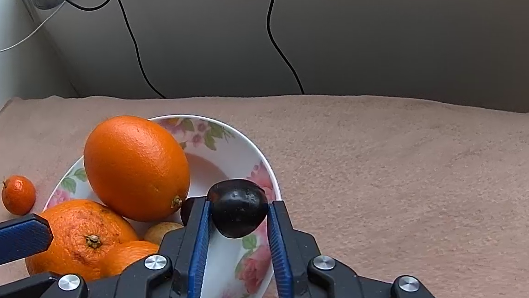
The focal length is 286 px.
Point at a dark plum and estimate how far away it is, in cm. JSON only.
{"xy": [238, 208], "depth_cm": 11.2}
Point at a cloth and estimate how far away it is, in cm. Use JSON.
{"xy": [419, 177], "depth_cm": 16.5}
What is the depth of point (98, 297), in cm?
6.5
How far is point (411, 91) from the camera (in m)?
0.340
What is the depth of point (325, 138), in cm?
20.9
